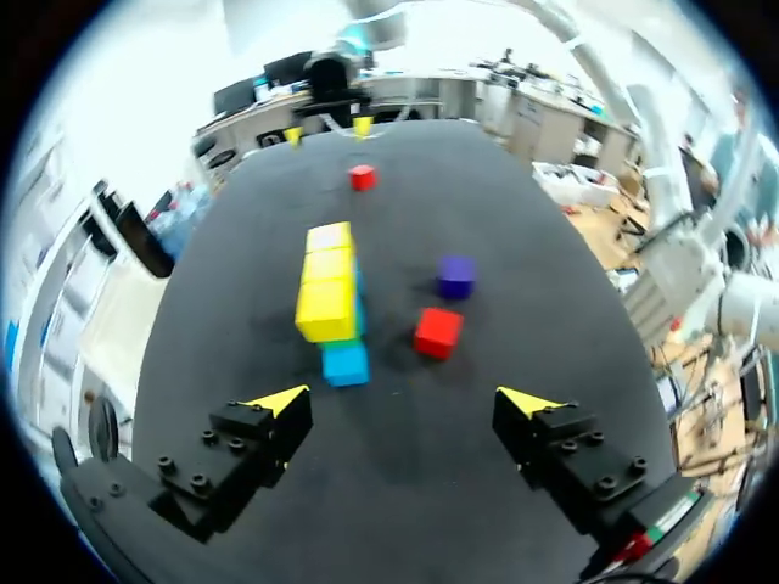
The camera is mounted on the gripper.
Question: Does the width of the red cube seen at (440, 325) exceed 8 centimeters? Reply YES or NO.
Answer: NO

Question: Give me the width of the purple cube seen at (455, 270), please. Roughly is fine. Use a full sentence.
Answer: In reality, the purple cube seen at (455, 270) is 3 centimeters wide.

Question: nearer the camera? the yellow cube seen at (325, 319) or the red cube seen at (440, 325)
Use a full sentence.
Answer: Between the yellow cube seen at (325, 319) and the red cube seen at (440, 325), the one closer to the camera is the yellow cube.

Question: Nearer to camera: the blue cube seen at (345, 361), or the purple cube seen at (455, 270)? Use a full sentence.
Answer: Of the two, the blue cube seen at (345, 361) and the purple cube seen at (455, 270), the one nearest the camera is the blue cube.

